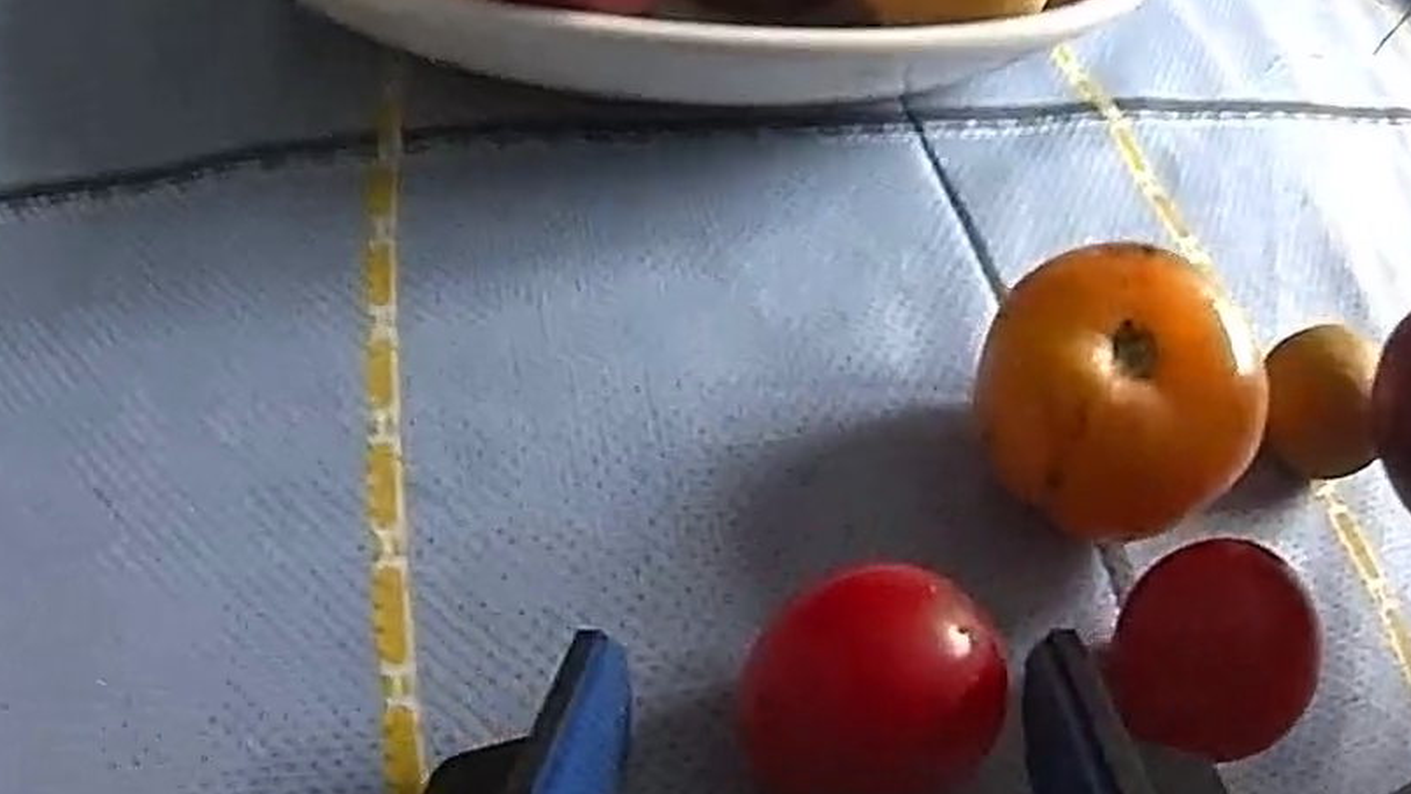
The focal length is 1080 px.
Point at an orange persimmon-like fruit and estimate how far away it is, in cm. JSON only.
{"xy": [1116, 375], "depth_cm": 14.6}
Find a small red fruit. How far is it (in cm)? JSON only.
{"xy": [1213, 652], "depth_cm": 13.2}
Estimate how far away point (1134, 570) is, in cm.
16.3
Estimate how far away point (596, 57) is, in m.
0.171
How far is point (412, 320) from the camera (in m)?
0.168
